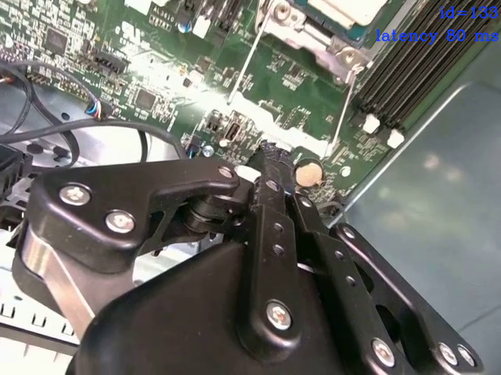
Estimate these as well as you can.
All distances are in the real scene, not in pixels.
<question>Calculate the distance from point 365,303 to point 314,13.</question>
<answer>15.2 cm.</answer>
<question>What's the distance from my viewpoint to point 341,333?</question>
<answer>7.1 cm.</answer>
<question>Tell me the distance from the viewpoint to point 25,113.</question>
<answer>19.6 cm.</answer>
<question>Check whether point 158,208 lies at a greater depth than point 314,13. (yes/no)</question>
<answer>No.</answer>
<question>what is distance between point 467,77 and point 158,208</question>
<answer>19.7 cm.</answer>
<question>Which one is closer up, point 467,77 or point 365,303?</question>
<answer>Point 365,303.</answer>
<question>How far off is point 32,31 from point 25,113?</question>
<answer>5.0 cm.</answer>
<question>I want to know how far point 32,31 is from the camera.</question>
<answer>17.8 cm.</answer>
